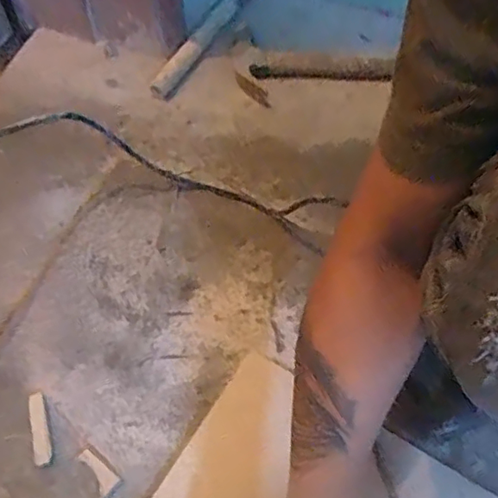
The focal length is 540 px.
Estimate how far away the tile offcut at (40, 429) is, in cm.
53.2
